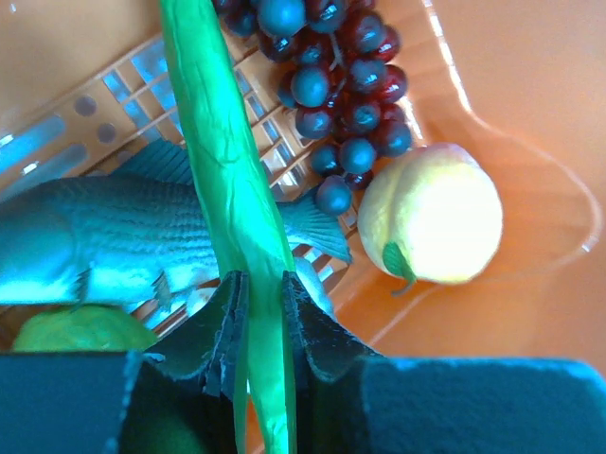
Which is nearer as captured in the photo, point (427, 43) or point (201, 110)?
point (201, 110)

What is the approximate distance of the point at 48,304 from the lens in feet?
0.56

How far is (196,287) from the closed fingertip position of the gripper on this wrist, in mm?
65

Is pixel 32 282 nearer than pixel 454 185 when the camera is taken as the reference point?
Yes

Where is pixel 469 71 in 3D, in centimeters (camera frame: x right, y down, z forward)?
(9.1, -8.5, 23.0)

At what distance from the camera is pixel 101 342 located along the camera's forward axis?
167 mm

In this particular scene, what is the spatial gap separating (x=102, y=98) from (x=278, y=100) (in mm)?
96

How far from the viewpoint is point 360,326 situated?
260 mm

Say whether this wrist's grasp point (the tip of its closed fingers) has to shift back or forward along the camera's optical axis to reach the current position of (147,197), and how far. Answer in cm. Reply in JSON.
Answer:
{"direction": "forward", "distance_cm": 3.9}

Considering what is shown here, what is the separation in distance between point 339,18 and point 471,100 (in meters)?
0.10

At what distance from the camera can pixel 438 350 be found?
228 mm

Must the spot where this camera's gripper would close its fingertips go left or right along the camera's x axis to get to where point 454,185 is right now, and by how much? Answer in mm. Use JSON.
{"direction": "right", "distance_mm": 91}

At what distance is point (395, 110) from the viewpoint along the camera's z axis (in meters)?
0.23

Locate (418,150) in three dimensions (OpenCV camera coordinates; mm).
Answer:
(64, -43, 235)

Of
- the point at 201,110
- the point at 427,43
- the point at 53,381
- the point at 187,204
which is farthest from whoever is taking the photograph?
the point at 427,43

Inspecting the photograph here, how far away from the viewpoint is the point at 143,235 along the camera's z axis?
0.590 ft

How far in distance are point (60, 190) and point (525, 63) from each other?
228 mm

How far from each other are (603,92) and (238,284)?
0.616 ft

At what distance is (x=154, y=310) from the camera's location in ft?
0.68

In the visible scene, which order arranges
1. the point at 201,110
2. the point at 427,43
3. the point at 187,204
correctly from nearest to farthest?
the point at 201,110
the point at 187,204
the point at 427,43

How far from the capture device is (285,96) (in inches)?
8.66

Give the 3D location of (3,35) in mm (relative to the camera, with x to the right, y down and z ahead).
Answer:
(-137, -88, 174)

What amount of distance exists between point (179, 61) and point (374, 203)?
0.13 metres

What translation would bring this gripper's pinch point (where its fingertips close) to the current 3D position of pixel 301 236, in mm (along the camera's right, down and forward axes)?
(12, -16, 79)

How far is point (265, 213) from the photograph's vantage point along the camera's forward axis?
142 mm

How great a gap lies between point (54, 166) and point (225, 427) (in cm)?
18.0

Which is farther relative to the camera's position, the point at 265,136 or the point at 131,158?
the point at 265,136
